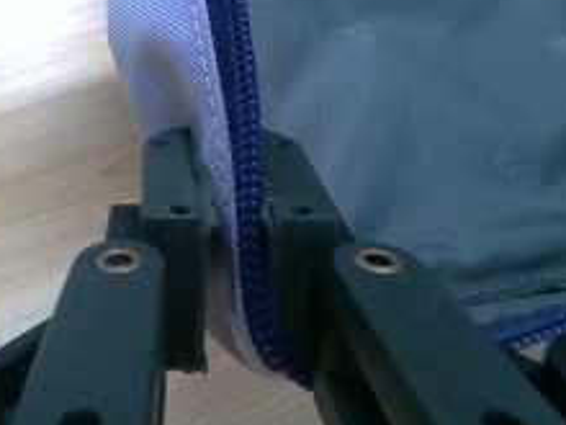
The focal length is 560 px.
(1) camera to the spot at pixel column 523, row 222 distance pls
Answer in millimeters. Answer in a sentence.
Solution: The spot at pixel column 523, row 222 lies at roughly 128mm from the camera.
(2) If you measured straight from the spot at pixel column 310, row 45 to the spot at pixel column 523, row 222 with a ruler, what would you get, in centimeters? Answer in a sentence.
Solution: The 3D distance between the spot at pixel column 310, row 45 and the spot at pixel column 523, row 222 comes to 6.0cm.
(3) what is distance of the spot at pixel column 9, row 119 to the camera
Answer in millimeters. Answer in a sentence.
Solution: The distance between the lens and the spot at pixel column 9, row 119 is 218mm.
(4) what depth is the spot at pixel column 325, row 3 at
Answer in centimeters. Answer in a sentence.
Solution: In this image, the depth of the spot at pixel column 325, row 3 is roughly 14.0cm.
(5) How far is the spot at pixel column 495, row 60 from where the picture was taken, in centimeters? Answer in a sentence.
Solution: From the lens, the spot at pixel column 495, row 60 is about 15.5cm away.
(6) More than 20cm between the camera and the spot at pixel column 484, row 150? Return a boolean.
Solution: false
